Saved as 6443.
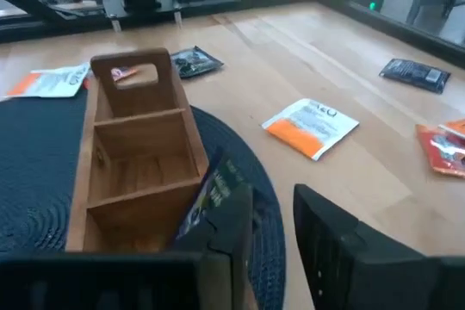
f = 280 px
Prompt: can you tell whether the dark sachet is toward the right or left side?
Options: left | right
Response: right

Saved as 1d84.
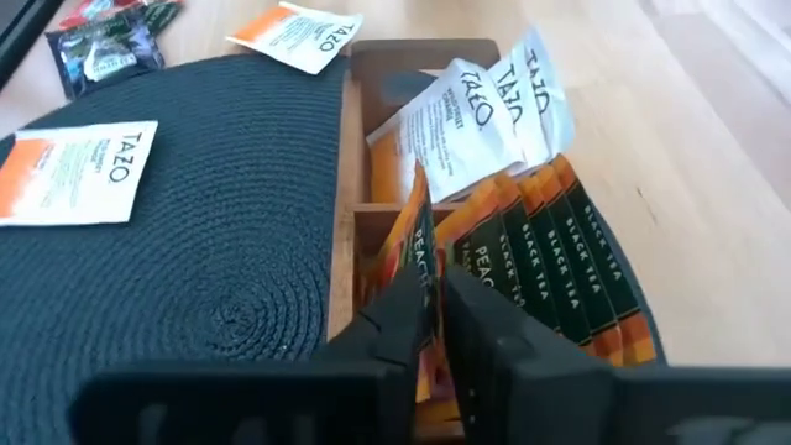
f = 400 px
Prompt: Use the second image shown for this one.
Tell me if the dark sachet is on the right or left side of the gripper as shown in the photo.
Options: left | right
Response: left

